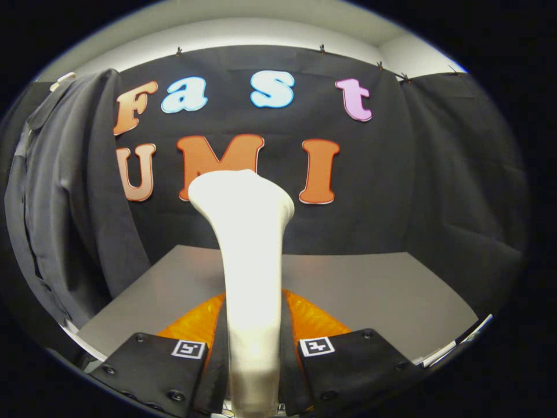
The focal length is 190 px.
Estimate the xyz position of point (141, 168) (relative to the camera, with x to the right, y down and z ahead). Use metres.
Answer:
(-0.640, -0.232, 0.717)

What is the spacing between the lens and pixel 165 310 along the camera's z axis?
172mm

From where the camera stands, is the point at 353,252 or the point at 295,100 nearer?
the point at 295,100

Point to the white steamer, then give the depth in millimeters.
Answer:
(249, 243), 130 millimeters

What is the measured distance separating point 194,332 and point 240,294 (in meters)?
0.041

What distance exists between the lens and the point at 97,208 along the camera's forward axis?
0.509 feet

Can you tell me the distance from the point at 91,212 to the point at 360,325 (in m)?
0.375

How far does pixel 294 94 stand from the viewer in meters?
0.724

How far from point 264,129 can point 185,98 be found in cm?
42.0

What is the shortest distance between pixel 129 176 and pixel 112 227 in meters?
0.767

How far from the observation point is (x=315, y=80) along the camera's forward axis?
718 mm

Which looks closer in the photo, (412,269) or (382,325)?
(382,325)

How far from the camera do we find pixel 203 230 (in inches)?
32.30

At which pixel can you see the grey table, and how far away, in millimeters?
[371,291], 249 millimeters

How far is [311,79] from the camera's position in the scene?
28.15 inches

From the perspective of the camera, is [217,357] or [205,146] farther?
[205,146]

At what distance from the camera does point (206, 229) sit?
0.822 meters

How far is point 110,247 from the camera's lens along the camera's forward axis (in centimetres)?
18.4

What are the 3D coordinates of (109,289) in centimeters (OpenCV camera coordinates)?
(-25.4, 14.2, 17.8)
